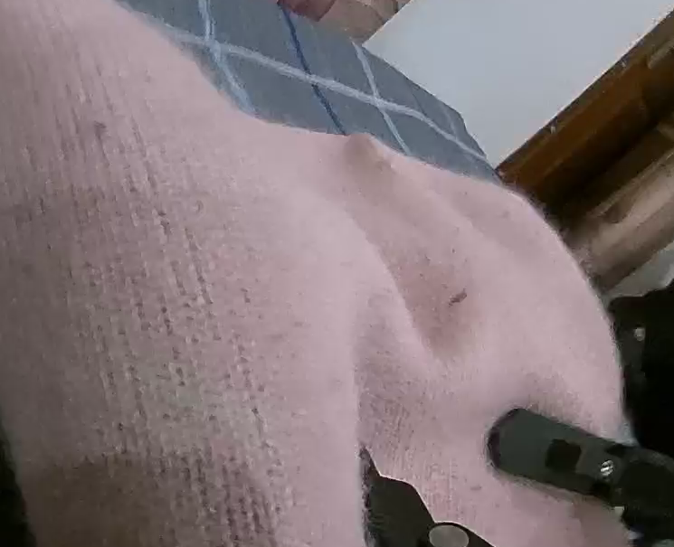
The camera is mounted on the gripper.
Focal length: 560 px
Length of the straight line joining the point at <2, 518> and the point at <273, 313> in centimetres?
Answer: Approximately 5.6 cm
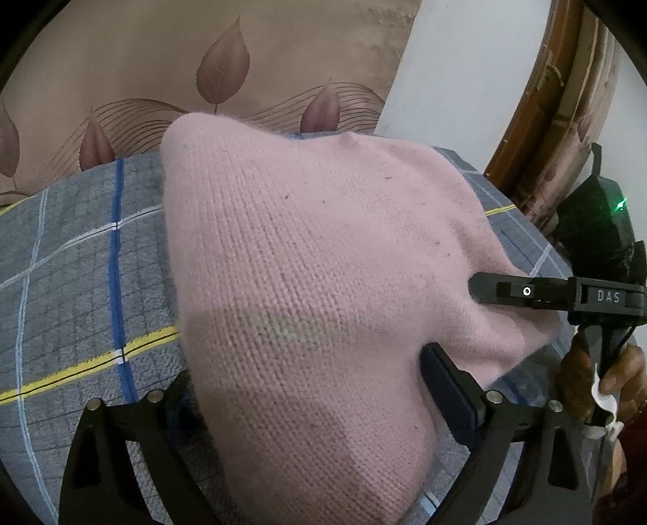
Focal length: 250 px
Length of the straight line joining the point at <458, 349> and the point at <451, 79> in centimetres?
Answer: Approximately 45.1 cm
